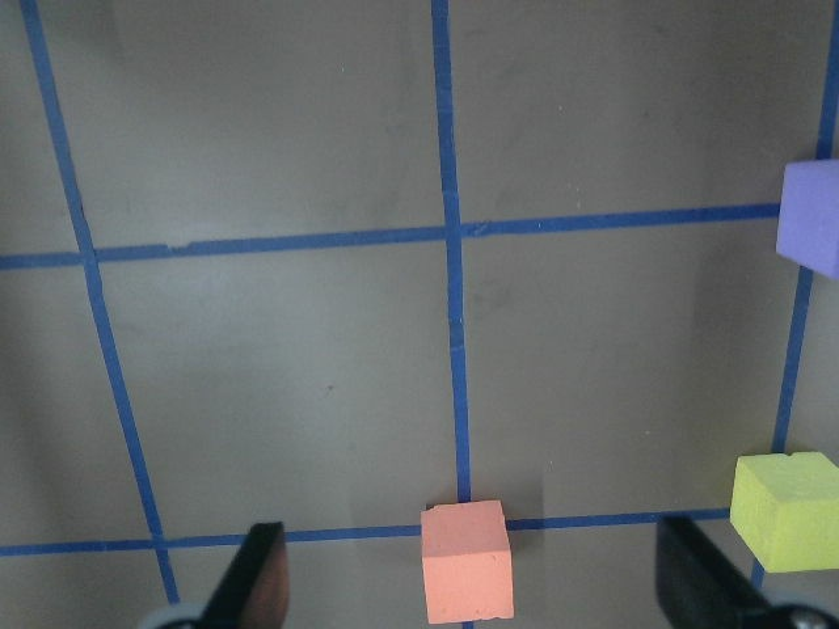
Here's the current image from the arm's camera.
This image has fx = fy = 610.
Compared with the jaws, is the purple foam cube on the left or the right?
right
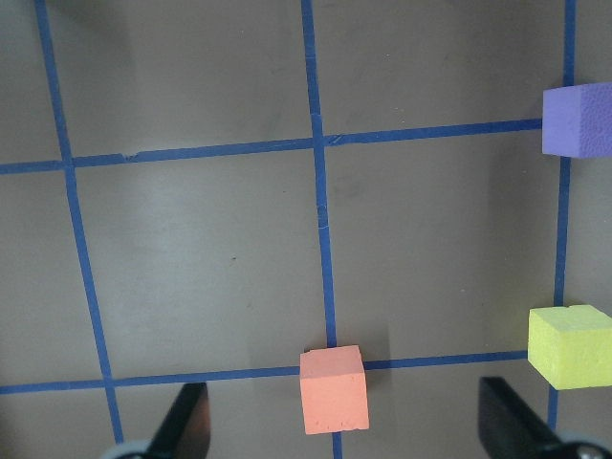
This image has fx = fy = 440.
Compared with the jaws, is the purple foam cube on the left or the right?
right
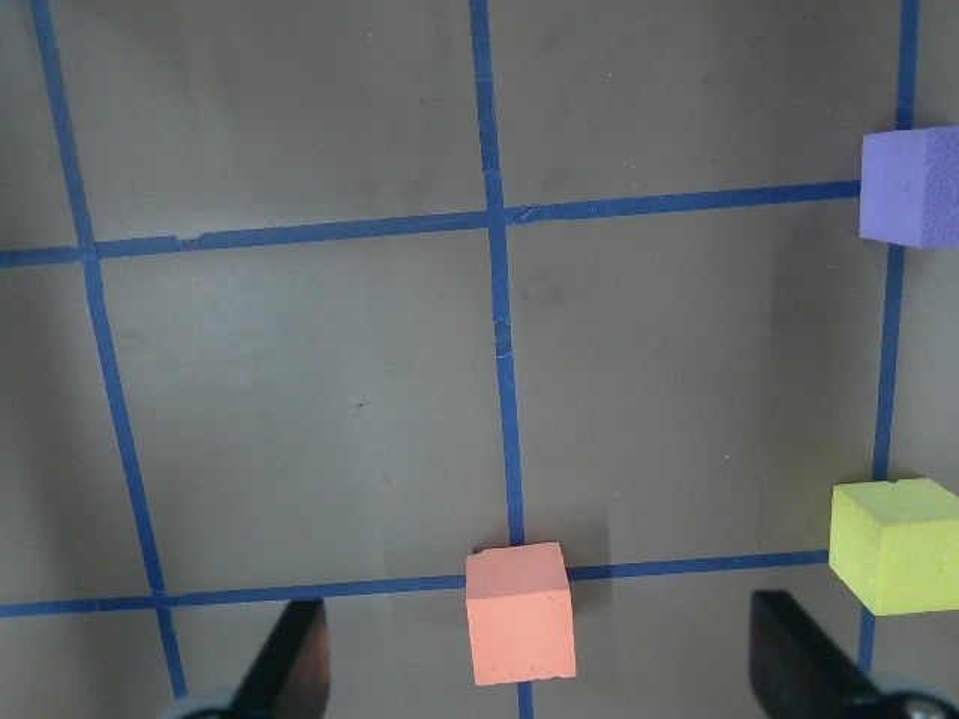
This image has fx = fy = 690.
Compared with the jaws, is the purple foam cube on the left or the right?
right
